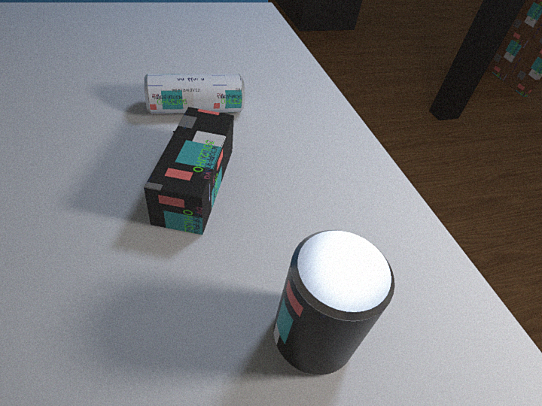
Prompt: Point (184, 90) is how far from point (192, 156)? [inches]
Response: 6.0

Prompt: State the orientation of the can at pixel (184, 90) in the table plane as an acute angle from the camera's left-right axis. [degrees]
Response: 12

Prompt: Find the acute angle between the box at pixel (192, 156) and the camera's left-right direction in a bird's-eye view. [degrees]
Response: 81

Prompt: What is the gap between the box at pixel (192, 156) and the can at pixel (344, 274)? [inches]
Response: 4.5

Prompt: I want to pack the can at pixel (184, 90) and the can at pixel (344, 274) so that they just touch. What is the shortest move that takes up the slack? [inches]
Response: 11.5

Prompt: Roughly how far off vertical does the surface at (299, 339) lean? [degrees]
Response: 0

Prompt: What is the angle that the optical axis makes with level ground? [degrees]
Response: 47

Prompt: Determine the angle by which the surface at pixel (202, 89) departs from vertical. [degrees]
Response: 45

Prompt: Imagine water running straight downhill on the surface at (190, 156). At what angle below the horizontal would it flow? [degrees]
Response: 0

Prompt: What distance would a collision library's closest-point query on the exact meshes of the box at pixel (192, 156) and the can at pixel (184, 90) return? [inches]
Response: 2.1

